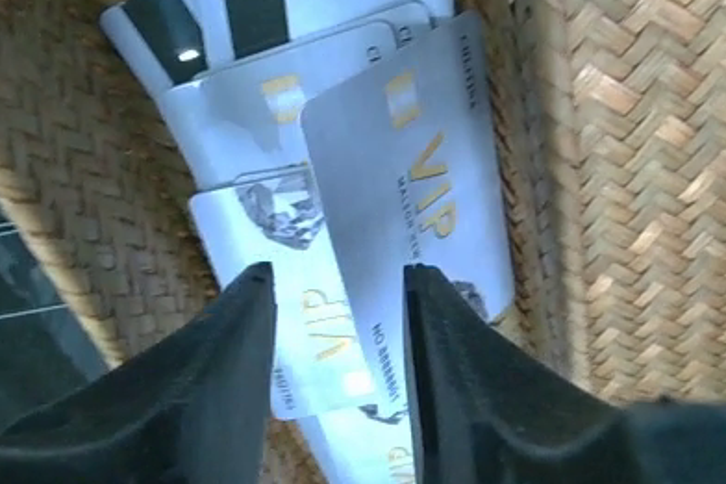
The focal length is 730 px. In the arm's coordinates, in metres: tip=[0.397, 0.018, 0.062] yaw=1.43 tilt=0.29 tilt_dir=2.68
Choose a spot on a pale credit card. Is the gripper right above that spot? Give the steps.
Pale credit card: at (400, 138)
Where the gripper would land: (336, 196)
Error right in the picture ≈ 0.015 m
Error up in the picture ≈ 0.014 m
Picture right, in the arm's axes = (cos(yaw), sin(yaw)) = (cos(1.43), sin(1.43)) = (0.140, 0.990)
Picture up, in the arm's axes = (-sin(yaw), cos(yaw)) = (-0.990, 0.140)
Move = error right × picture right + error up × picture up = 0.015 × (0.140, 0.990) + 0.014 × (-0.990, 0.140) = (-0.012, 0.017) m
New position = tip + move = (0.397, 0.018) + (-0.012, 0.017) = (0.385, 0.035) m
Length of the move = √((-0.012)² + 0.017²) = 0.021 m
Lined up (within 0.02 m)? 0.021 ≥ 0.02, so no
